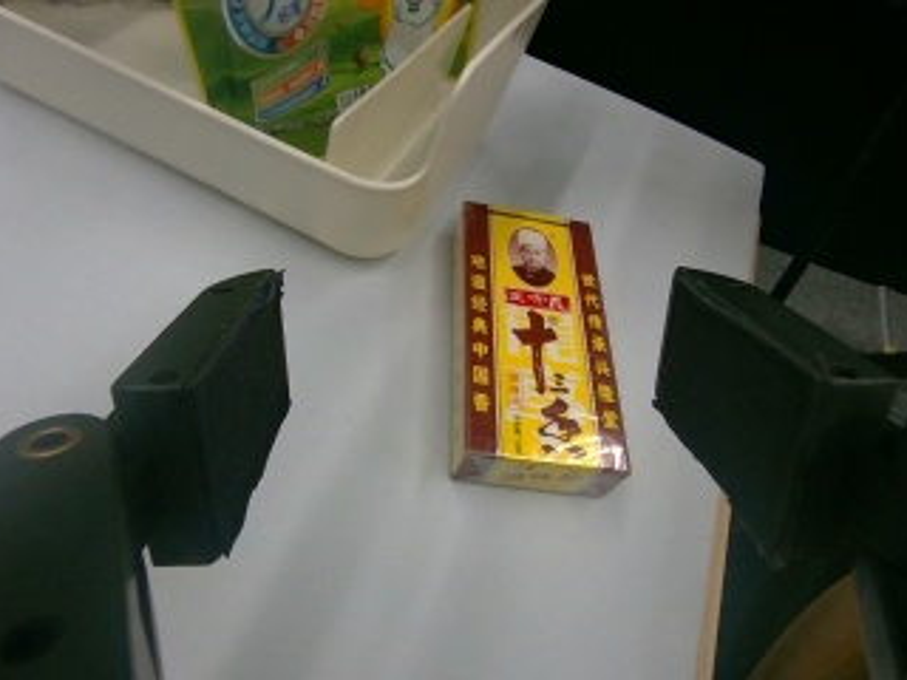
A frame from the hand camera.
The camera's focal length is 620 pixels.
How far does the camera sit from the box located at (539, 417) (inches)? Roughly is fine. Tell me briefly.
From the viewpoint of this photo, the box located at (539, 417) is 8 inches away.

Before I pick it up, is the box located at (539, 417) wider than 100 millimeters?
No

